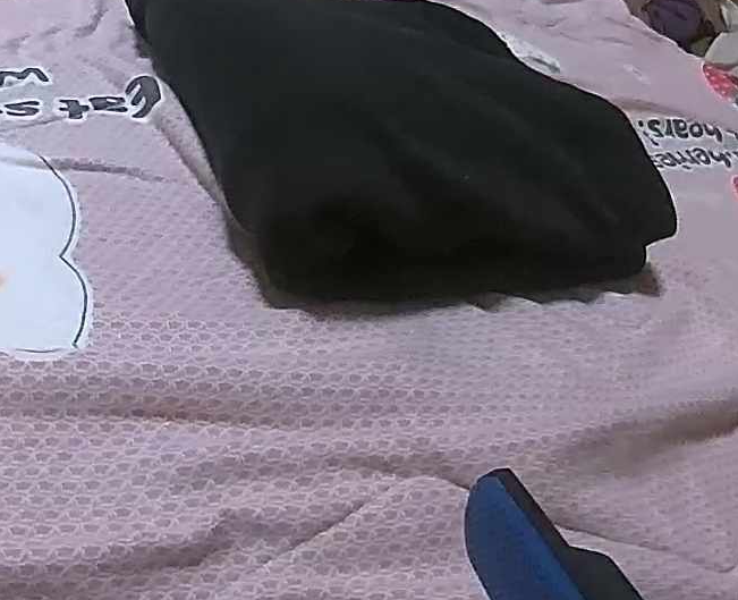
What depth would a depth sensor at the camera report for the pink strawberry-print bedsheet at (67, 475)? Answer in cm.
Answer:
roughly 16.0cm
Find the depth of pixel (351, 118). Answer in cm.
Answer:
roughly 23.5cm
need distance pixel (711, 49) to pixel (176, 458)
Answer in cm.
Answer:
roughly 174.5cm
